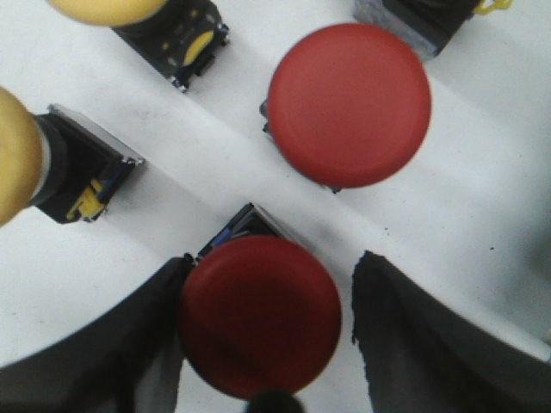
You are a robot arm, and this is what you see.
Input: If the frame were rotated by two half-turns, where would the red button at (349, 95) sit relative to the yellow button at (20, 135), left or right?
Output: Right
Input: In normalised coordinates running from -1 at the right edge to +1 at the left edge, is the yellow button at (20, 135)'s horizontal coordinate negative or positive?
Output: Positive
